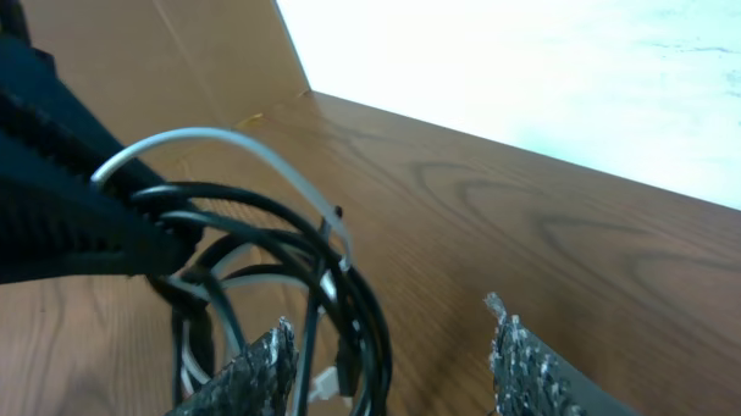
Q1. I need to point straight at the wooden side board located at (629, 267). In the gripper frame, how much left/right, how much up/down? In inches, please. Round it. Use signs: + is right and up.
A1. +8, -4

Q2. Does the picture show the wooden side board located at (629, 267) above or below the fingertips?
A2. above

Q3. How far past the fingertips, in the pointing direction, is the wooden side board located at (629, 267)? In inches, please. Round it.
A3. 9

